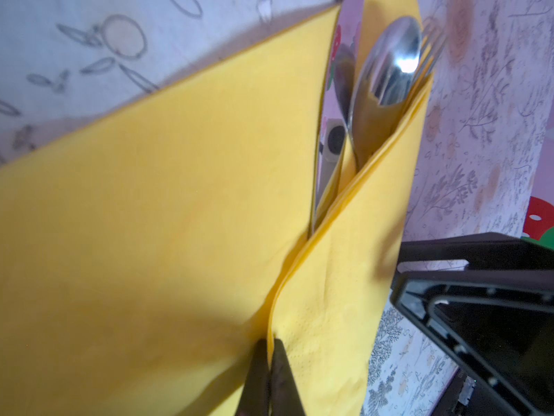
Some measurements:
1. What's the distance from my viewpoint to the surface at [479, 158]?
Approx. 0.217 m.
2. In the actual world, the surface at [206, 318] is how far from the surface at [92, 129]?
Approx. 0.056 m.
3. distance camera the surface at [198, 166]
Approx. 0.063 m.
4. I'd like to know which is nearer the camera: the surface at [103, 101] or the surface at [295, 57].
The surface at [103, 101].
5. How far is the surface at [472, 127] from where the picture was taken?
Approx. 0.192 m.
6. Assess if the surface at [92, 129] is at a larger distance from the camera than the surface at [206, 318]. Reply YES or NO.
NO.
